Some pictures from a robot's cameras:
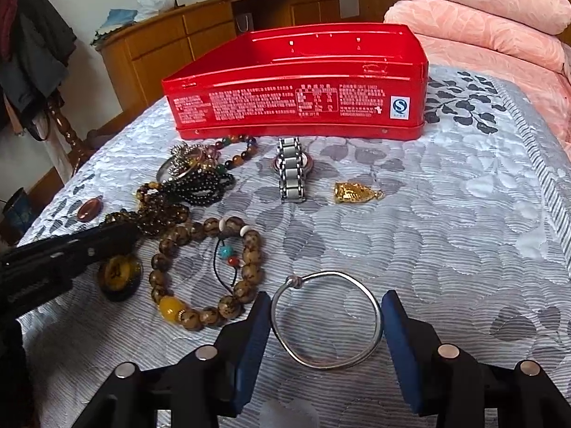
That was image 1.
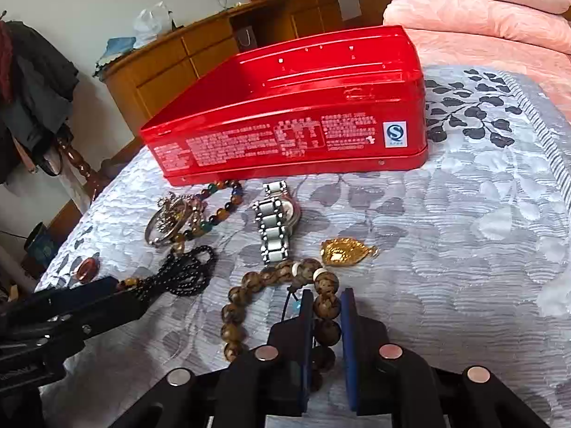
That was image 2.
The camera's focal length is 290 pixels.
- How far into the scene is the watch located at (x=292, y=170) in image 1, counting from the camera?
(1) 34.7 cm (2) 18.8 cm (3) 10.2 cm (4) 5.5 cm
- (2)
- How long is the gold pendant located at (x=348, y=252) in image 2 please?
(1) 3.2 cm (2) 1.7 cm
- (1)
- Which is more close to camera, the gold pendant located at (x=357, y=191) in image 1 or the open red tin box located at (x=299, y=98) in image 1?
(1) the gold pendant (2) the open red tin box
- (1)
